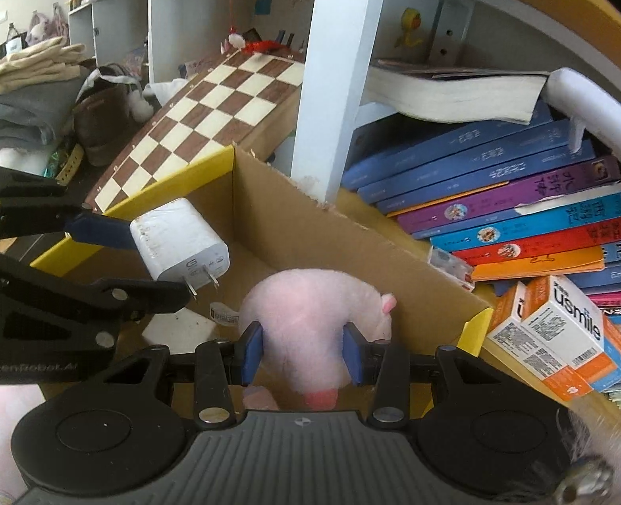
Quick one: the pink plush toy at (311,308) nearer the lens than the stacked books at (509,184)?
yes
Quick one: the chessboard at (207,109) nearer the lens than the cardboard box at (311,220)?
no
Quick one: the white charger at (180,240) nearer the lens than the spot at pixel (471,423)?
no
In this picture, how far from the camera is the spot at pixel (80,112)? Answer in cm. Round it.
24 centimeters
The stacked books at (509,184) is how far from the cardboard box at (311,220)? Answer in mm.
178 millimeters
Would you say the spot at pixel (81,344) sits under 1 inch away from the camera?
no
